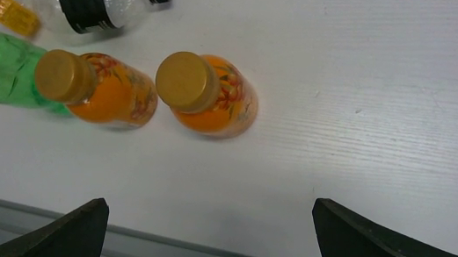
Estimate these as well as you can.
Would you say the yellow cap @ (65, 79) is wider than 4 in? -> no
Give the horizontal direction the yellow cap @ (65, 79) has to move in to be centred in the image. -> right
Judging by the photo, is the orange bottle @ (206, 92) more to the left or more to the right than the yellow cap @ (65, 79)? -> right
